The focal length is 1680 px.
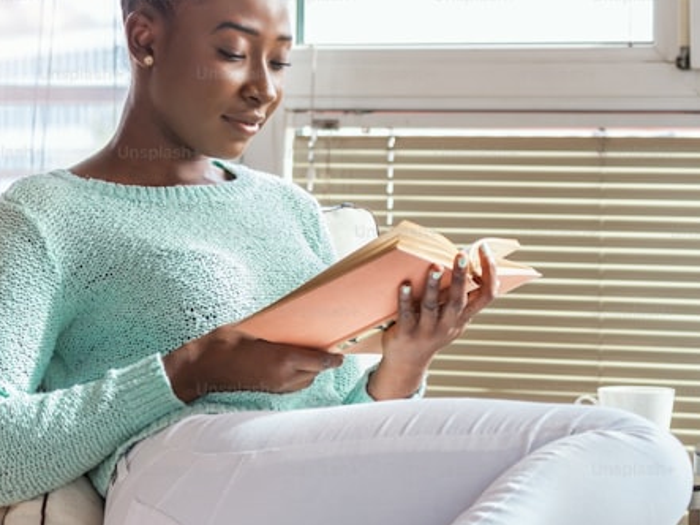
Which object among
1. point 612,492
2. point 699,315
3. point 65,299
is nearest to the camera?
point 612,492

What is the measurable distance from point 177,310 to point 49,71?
110 centimetres

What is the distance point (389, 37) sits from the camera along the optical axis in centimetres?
290

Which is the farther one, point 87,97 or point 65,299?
point 87,97

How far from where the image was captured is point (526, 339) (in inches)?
109

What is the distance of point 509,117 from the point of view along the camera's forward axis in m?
2.79

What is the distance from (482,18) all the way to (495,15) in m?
0.02

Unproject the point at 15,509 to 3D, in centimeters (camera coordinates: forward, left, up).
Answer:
(174, 34, -25)

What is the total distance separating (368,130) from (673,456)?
1.37m

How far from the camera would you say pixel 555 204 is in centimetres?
276

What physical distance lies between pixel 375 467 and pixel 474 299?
1.20 feet

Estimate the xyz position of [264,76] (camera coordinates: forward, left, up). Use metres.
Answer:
(2.09, 0.10, 0.23)

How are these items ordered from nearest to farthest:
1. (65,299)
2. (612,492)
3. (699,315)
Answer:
(612,492)
(65,299)
(699,315)

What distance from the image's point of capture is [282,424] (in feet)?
5.53

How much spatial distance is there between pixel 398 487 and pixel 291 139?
1389 mm

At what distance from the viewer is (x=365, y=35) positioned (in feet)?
9.58

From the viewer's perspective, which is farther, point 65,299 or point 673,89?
point 673,89

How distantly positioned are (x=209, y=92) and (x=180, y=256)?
0.80ft

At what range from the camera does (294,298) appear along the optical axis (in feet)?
5.45

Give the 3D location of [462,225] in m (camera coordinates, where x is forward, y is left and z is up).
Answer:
(2.81, -0.19, 0.06)

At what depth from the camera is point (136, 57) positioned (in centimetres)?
210

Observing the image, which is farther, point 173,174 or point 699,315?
point 699,315

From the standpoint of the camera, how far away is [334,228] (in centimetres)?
230
